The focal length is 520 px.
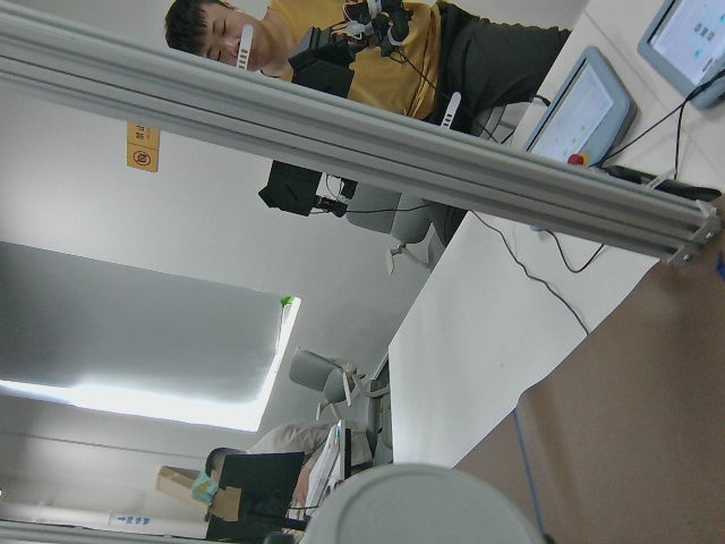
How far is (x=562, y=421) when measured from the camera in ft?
2.36

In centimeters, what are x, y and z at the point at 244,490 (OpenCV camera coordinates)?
(-48.2, 88.5, 210.8)

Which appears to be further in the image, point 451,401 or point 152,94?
point 451,401

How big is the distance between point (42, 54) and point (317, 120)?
8.44 inches

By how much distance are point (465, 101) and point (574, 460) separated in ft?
3.60

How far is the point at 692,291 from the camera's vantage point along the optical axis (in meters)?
0.56

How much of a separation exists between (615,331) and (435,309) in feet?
2.84

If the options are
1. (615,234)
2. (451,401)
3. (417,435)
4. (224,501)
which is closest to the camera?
(615,234)

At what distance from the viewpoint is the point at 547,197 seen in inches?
19.70

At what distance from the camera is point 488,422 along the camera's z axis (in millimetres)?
1107

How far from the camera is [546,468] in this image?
731mm

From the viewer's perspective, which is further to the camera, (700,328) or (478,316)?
(478,316)

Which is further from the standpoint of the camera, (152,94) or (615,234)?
(615,234)

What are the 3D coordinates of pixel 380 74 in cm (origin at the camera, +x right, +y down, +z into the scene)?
(4.6, -56.4, 150.7)

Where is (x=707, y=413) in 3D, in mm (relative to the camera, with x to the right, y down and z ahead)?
(338, 140, 513)

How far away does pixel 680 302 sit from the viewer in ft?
1.87

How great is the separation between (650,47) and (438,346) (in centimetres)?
87.3

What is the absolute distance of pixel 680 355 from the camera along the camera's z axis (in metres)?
0.56

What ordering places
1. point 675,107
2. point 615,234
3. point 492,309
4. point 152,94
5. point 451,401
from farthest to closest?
point 451,401, point 492,309, point 675,107, point 615,234, point 152,94

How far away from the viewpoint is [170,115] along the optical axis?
42.6 centimetres

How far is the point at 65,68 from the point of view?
40.4 cm

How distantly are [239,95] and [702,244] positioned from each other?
0.48m

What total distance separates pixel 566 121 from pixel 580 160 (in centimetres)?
13.0
